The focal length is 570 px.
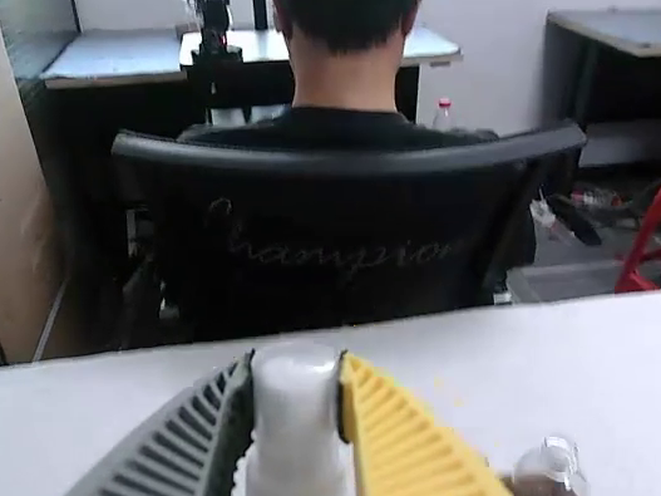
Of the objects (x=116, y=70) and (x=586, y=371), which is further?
(x=116, y=70)

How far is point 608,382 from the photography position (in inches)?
19.66

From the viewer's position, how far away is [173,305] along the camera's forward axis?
0.770m

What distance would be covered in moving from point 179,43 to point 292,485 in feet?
5.645

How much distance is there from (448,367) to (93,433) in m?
0.309

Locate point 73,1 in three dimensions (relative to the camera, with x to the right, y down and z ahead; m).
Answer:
(-0.785, -0.750, 1.719)

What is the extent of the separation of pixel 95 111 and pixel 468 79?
4.303ft

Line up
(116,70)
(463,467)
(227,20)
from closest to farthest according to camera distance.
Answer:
(463,467), (227,20), (116,70)

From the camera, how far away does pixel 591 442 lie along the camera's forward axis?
17.60 inches

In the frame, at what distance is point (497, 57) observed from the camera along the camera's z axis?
2.088 meters

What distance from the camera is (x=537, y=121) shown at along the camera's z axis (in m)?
2.229

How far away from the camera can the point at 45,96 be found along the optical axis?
137.4 centimetres

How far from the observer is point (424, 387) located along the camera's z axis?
1.632ft

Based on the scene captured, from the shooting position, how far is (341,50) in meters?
0.595

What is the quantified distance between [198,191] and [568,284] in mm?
1456

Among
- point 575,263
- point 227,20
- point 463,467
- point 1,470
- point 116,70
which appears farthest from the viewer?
point 575,263

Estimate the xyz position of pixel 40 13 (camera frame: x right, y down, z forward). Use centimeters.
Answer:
(-73.7, -59.6, 142.9)

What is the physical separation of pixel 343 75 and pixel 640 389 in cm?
41.0

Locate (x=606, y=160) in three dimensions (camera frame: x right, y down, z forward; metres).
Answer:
(1.074, -0.342, 2.246)

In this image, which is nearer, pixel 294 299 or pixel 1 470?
pixel 1 470

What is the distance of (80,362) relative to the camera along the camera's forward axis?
531mm

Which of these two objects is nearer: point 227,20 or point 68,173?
point 227,20

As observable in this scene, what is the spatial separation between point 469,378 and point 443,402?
3.9 centimetres
